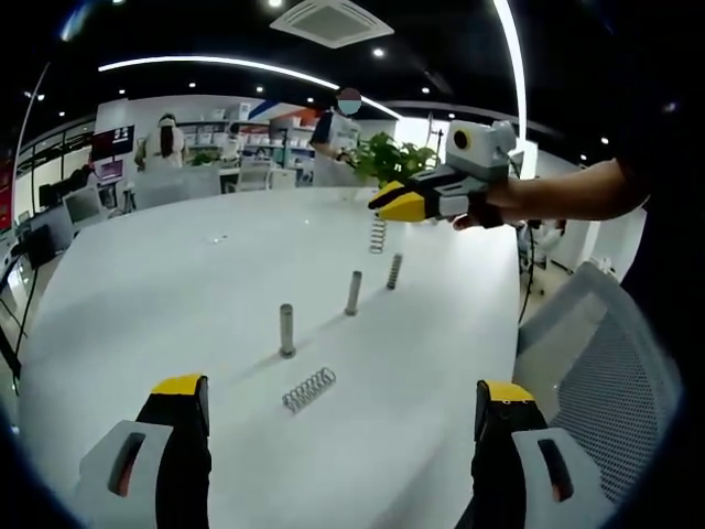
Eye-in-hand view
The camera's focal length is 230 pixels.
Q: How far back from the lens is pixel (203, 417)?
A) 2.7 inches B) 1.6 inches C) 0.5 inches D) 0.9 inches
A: A) 2.7 inches
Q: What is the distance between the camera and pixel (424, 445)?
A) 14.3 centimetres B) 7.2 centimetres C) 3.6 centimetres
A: A) 14.3 centimetres
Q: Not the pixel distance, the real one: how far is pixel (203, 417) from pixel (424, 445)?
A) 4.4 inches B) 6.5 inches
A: B) 6.5 inches
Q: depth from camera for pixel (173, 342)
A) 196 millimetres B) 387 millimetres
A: A) 196 millimetres
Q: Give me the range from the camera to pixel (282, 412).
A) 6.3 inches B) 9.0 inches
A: A) 6.3 inches
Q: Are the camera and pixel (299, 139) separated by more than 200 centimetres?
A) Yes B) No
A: A) Yes
